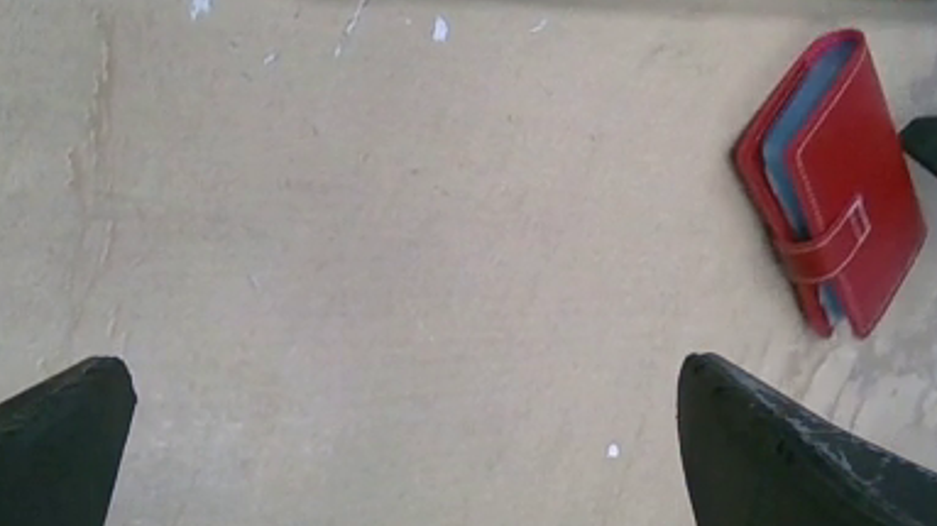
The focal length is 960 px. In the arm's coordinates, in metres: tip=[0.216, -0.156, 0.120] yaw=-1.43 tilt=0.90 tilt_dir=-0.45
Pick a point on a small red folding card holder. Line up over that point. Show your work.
Small red folding card holder: pixel (823, 170)
Where the gripper would land: (161, 269)
Offset right in the image ≈ 0.244 m
Offset up in the image ≈ 0.017 m
Image right, in the arm's axes = (cos(yaw), sin(yaw)) = (cos(-1.43), sin(-1.43)) = (0.140, -0.990)
Image up, in the arm's axes = (-sin(yaw), cos(yaw)) = (0.990, 0.140)
Move = offset right * image right + offset up * image up = 0.244 * (0.140, -0.990) + 0.017 * (0.990, 0.140) = (0.051, -0.239) m
Goal = tip + move = (0.216, -0.156) + (0.051, -0.239) = (0.267, -0.395) m
Distance to move = sqrt(0.051^2 + (-0.239)^2) = 0.244 m
Lined up to begin with (within 0.02 m)? 0.244 >= 0.02, so no
